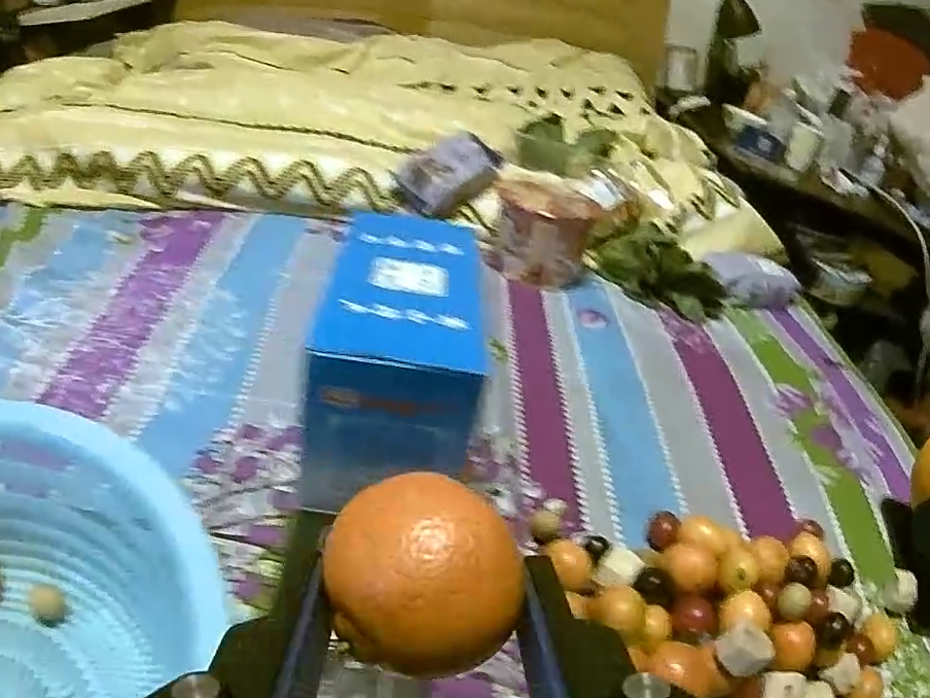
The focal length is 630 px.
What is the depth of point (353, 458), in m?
0.305
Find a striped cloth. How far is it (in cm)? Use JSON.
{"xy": [166, 326], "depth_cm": 58.8}
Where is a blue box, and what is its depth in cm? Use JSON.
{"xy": [394, 350], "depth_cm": 27.9}
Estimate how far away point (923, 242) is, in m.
1.126
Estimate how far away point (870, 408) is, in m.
0.644
